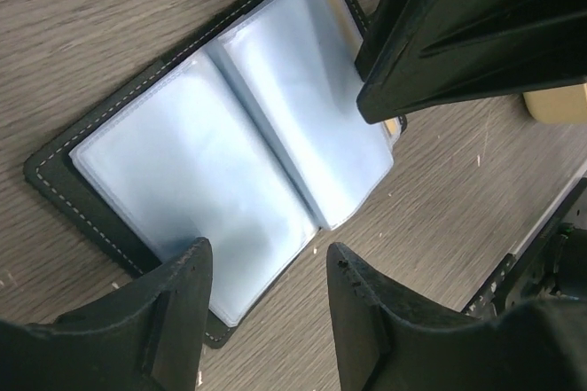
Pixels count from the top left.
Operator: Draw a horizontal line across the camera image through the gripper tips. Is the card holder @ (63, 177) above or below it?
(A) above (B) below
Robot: A
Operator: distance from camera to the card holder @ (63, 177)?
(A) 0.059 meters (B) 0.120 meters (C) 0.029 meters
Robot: B
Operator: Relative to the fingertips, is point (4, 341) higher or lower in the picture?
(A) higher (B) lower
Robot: B
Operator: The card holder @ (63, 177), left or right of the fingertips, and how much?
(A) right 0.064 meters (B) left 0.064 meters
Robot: B
